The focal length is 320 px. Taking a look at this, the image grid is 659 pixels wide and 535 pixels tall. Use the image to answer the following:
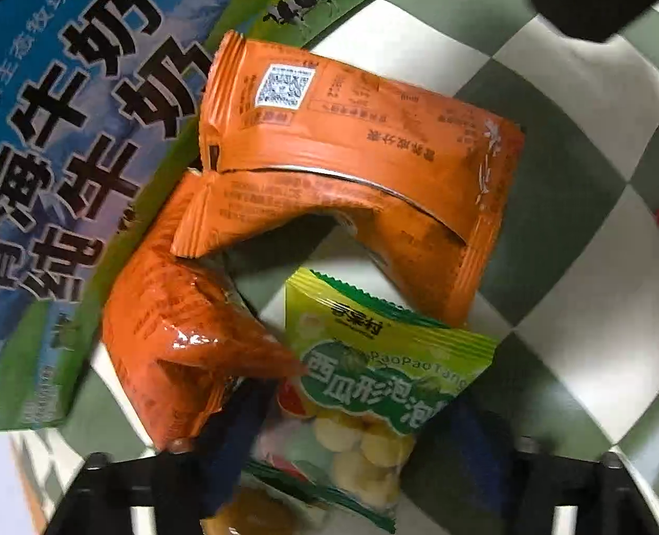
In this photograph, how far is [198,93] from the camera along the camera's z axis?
4.14 inches

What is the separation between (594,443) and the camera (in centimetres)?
8.4

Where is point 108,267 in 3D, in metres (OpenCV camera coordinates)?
(-0.102, -0.002, 0.124)

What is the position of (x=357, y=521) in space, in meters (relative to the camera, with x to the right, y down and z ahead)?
(0.010, 0.106, 0.104)

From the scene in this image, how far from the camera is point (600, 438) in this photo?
8.3 centimetres

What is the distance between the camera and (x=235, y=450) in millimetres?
78

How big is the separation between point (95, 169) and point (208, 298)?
0.223 feet

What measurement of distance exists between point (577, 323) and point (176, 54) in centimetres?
17.2

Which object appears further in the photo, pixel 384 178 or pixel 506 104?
pixel 506 104

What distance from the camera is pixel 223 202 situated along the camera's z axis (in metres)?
0.092

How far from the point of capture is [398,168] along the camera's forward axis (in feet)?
0.268

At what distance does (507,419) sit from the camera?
3.77 inches

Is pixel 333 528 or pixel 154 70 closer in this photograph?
pixel 154 70

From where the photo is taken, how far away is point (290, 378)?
0.327 ft

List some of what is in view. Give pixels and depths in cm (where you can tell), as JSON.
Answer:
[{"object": "checkered table", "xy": [585, 359], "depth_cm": 8.8}, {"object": "small brown sweet", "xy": [250, 524]}, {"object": "green candy packet", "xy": [376, 386], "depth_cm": 9.1}, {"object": "blue milk carton box", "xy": [36, 176]}]

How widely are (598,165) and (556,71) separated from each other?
0.048m
